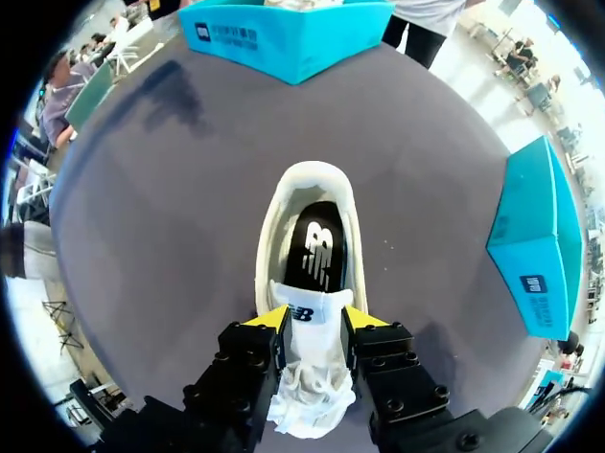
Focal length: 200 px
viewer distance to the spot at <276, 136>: 247 mm.
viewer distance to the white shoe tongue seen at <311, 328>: 119 mm.
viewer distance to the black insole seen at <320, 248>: 179 mm.
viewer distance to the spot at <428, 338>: 202 mm.
